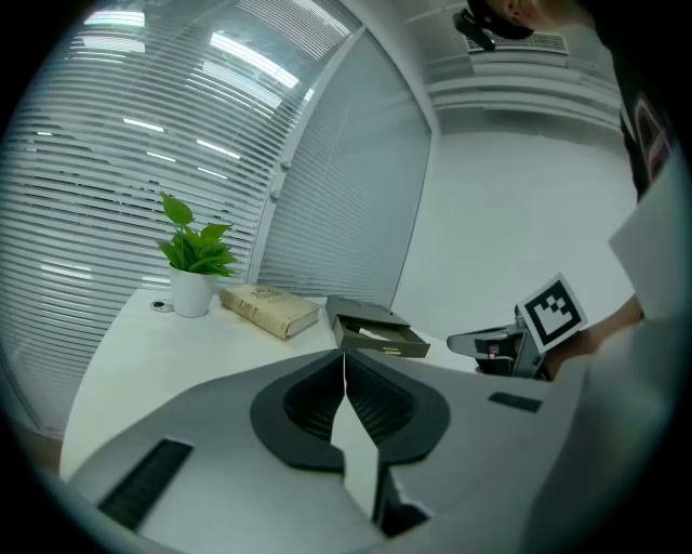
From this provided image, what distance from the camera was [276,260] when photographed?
1.759ft

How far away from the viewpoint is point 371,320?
1.470 ft

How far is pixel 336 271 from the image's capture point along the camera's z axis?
30.15 inches

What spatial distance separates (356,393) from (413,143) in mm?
1509

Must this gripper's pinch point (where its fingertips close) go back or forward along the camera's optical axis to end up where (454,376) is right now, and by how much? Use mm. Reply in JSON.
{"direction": "back", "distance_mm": 45}

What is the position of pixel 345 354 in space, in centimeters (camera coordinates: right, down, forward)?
(0.0, 5.3, 10.2)

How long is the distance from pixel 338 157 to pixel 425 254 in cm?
98.4

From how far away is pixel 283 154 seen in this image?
0.425 meters

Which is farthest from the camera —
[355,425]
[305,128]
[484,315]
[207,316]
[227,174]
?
[484,315]

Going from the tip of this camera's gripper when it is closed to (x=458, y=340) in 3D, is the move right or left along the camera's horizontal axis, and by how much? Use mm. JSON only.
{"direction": "right", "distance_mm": 161}

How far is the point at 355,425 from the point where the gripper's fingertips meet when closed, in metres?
0.137

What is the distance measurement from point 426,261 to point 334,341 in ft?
3.700

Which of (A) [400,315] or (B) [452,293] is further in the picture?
(A) [400,315]

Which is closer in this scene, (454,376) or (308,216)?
(454,376)

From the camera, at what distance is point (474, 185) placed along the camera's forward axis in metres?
1.082

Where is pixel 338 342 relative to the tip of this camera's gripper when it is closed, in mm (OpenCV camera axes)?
(-23, 95, 227)

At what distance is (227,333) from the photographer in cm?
25.8

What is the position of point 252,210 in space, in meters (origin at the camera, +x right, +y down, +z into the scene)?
(-0.279, -0.191, 0.431)

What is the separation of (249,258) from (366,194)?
62.4cm

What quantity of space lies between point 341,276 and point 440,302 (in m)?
0.868

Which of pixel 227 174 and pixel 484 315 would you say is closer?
pixel 227 174

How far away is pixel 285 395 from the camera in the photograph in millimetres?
55

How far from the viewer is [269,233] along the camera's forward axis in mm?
497

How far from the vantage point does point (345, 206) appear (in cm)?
69.9

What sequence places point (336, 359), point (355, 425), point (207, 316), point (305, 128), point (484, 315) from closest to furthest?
point (336, 359) < point (355, 425) < point (207, 316) < point (305, 128) < point (484, 315)

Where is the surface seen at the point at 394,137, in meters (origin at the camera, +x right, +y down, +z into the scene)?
(0.302, -0.855, 0.823)

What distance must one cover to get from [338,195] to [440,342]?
0.701 meters
